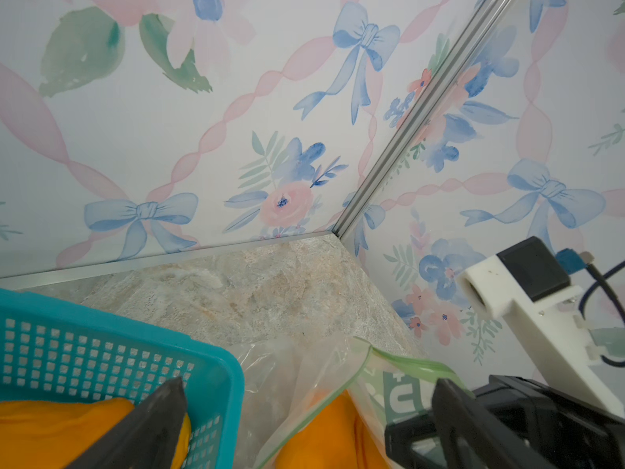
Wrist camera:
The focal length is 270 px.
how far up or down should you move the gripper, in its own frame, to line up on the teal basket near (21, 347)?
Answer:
9.6 centimeters down
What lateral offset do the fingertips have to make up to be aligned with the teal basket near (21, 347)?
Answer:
25.3 centimeters to the left
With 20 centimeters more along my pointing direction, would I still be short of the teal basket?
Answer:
no
